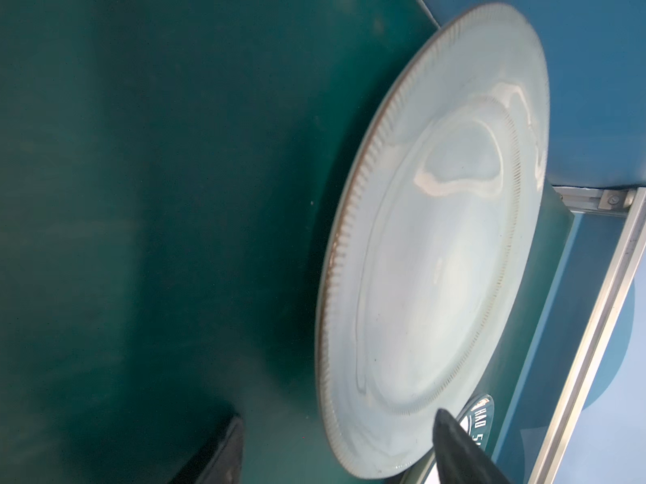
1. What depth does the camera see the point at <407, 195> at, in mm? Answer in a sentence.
Measured from the camera, the point at <407, 195> is 113mm away.
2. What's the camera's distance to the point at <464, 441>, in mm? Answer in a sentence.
Seen from the camera, the point at <464, 441> lies at a depth of 71mm.
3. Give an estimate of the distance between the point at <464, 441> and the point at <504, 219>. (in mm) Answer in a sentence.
distance from the point at <464, 441> to the point at <504, 219> is roughly 154mm
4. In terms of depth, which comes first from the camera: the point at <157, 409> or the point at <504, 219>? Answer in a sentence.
Looking at the point at <157, 409> and the point at <504, 219>, what sits nearer the lens is the point at <157, 409>.
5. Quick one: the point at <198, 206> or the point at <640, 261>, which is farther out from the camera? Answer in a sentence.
Ranking the point at <640, 261> and the point at <198, 206> by depth, the farther comes out as the point at <640, 261>.
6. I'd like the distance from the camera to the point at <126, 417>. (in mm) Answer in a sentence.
The camera is separated from the point at <126, 417> by 74mm.
